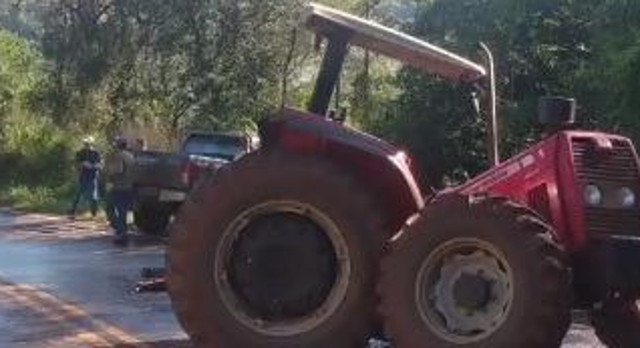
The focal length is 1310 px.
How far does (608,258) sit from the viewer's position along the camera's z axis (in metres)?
7.75

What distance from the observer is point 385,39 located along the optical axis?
8660 millimetres

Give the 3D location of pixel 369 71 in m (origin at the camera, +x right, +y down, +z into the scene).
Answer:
(1.04, -2.17, 27.59)

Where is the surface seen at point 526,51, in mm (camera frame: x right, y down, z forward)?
(2899, -1726, 18225)

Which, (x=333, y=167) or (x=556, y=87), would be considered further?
(x=556, y=87)

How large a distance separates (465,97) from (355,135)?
1020 cm

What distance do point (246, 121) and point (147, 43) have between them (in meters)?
4.85

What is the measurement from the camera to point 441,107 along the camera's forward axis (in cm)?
1900

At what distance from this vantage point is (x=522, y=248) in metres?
7.57

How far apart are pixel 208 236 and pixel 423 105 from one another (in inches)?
428

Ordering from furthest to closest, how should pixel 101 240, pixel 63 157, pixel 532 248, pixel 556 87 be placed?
pixel 63 157 > pixel 101 240 > pixel 556 87 > pixel 532 248

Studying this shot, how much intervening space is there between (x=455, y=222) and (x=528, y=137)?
30.1 ft

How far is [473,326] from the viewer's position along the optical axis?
788 centimetres

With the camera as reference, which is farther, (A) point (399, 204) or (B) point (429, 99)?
(B) point (429, 99)

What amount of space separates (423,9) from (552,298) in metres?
14.7

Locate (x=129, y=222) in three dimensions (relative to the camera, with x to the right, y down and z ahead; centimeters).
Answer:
(-367, 93, 2555)

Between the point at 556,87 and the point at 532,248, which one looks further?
the point at 556,87

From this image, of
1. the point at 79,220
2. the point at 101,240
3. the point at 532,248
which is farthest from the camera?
the point at 79,220

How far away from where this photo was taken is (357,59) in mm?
28551

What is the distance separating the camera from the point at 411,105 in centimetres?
1940

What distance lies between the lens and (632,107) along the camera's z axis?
1337 cm

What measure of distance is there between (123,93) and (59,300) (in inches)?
936

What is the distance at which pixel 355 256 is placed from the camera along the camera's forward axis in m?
8.33
